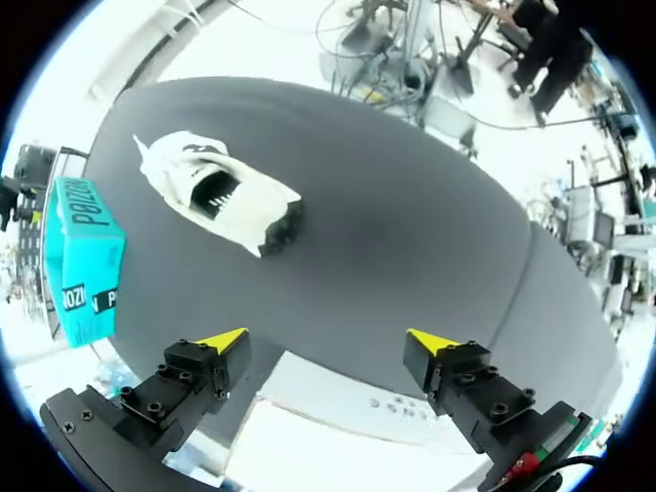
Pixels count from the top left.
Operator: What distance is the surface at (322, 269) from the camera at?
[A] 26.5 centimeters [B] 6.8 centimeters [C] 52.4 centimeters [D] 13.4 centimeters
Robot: A
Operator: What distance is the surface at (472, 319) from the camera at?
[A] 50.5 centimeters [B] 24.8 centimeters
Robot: B
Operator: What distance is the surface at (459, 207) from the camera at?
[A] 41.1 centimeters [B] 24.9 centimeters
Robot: B
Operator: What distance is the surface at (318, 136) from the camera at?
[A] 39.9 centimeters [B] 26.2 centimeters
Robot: B
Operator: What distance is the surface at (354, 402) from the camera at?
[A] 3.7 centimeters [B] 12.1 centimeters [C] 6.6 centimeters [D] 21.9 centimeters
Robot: D
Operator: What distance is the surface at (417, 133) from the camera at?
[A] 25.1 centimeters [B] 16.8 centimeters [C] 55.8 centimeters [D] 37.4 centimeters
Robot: A
